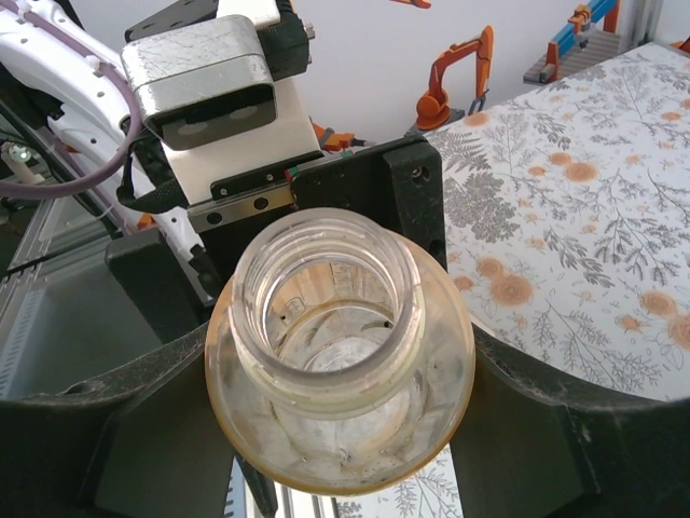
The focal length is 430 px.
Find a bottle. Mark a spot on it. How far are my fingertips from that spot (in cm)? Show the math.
Where the fingertips would meet: pixel (342, 312), depth ≈ 14.9 cm
Bottle: pixel (341, 342), depth ≈ 11.1 cm
Forward = object depth − fingertip depth = 11.1 − 14.9 = -3.8 cm
Right of the fingertips ≈ 0.0 cm
Down from the fingertips ≈ 0.3 cm
Straight-line distance = √(forward² + right² + down²) = √((-3.8)² + 0.0² + 0.3²) = 3.8 cm
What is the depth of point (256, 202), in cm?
17.3
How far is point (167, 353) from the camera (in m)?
0.10
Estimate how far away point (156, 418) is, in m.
0.07
